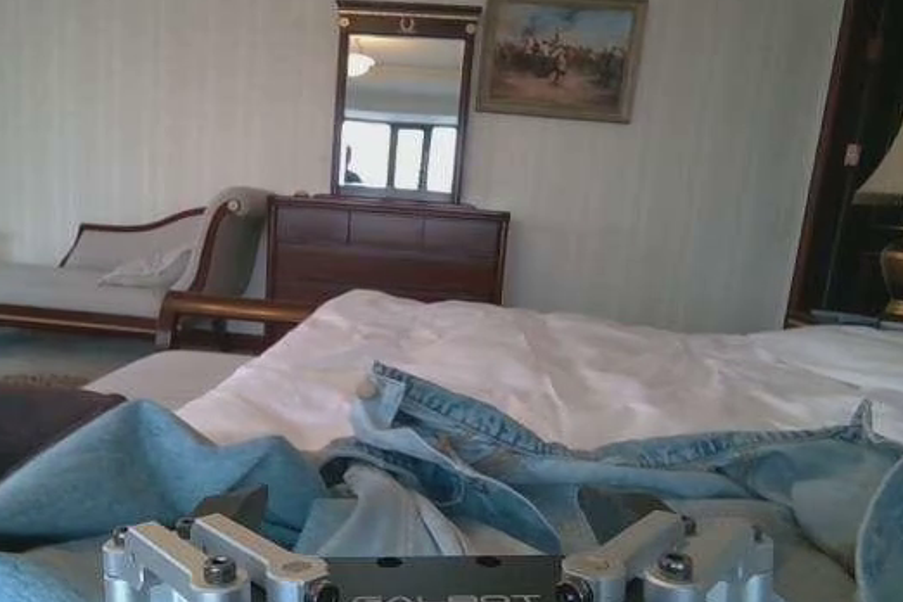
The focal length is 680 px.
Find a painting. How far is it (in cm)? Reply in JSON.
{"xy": [561, 54], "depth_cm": 348.6}
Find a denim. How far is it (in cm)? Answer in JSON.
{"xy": [838, 523], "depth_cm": 54.6}
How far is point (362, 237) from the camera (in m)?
3.270
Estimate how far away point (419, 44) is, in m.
3.506
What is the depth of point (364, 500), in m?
0.412
